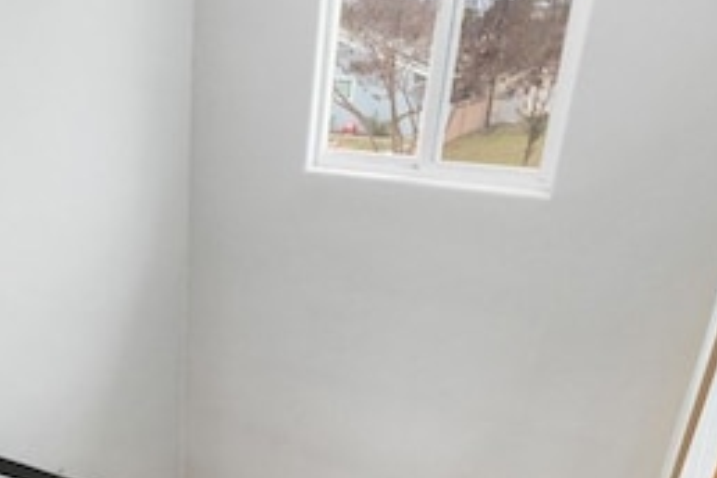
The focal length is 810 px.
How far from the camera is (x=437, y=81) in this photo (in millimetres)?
3388

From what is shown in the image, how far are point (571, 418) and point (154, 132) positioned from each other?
2014 mm

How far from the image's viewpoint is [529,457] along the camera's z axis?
3430 mm

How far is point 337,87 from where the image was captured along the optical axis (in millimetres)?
3529

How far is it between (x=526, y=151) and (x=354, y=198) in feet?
2.12

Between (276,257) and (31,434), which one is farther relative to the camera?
(276,257)

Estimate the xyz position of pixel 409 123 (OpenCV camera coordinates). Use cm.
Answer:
(17, -44, 348)

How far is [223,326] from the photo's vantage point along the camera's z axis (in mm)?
3817

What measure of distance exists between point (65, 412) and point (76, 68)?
1354 mm

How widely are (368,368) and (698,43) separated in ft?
5.29

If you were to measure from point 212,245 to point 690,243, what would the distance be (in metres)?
1.85

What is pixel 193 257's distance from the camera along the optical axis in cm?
379

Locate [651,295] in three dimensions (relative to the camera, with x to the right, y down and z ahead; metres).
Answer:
(0.96, 0.22, 3.13)

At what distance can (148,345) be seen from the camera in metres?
3.62

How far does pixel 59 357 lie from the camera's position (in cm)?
302

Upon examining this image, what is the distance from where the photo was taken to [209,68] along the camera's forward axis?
11.7 ft

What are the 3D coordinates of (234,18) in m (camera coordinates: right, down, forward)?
(-0.53, -0.90, 3.47)

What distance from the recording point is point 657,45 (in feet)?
9.84

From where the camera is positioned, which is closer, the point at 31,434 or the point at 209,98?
the point at 31,434

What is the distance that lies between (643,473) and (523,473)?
42 cm

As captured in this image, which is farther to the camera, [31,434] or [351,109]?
[351,109]
